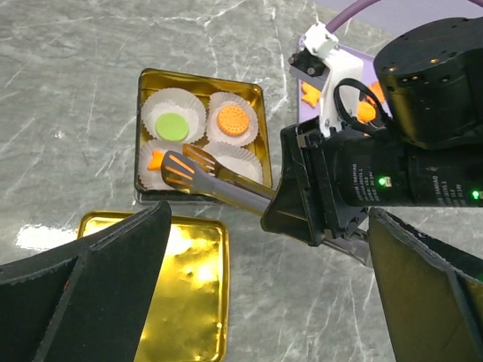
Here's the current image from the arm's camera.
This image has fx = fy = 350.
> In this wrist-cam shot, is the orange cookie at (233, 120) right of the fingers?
no
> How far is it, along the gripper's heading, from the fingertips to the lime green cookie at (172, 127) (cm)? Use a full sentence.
Moving straight along its axis, the tool tip reaches the level of the lime green cookie at (172, 127) after 26 cm.
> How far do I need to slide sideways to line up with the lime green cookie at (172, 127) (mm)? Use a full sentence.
Measured left/right from the fingertips, the lime green cookie at (172, 127) sits 147 mm left.
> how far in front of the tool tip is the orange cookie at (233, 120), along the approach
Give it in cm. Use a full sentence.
For the fingertips to be even with the orange cookie at (233, 120), the arm must advance 30 cm.
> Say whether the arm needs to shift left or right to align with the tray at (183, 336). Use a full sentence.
From the hand's current position, the tray at (183, 336) is to the left.
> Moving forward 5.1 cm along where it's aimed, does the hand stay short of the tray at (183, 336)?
no
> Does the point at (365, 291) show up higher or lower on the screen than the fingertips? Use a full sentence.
In the picture, the point at (365, 291) appears lower than the fingertips.
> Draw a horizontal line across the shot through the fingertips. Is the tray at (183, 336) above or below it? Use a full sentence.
The tray at (183, 336) appears below the fingertips in the shot.
